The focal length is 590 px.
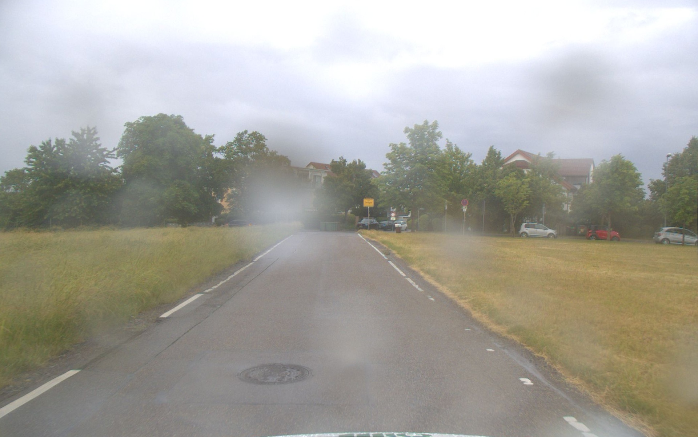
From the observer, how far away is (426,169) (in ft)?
169

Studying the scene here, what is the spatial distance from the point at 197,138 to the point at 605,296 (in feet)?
165

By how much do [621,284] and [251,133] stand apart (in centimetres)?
5070

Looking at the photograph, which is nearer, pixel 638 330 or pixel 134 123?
pixel 638 330

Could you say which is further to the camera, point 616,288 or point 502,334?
point 616,288

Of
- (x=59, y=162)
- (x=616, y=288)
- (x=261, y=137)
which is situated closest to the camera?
(x=616, y=288)

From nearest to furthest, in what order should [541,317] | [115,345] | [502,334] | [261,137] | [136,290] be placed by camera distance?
[115,345], [502,334], [541,317], [136,290], [261,137]

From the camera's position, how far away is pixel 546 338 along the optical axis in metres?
7.42

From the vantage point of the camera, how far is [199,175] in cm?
6415

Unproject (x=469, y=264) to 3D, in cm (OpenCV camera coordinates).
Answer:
(345, 143, 1766)

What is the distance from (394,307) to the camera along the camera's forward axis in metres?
10.1

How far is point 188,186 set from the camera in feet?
177

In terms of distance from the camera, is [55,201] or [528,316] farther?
[55,201]

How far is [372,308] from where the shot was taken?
32.4ft

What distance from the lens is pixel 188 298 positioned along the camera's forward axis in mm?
11498

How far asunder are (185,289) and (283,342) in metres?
5.90

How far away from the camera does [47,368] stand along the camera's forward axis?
242 inches

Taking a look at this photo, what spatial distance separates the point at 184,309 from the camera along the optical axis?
10046 mm

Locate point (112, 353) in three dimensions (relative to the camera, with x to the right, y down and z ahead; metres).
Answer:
(-2.88, 1.57, 6.98)

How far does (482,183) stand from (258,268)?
54.3 metres

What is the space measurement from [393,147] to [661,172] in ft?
105

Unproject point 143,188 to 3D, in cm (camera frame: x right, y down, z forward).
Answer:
(-1885, -226, 5232)

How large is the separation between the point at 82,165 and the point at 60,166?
10.8 ft
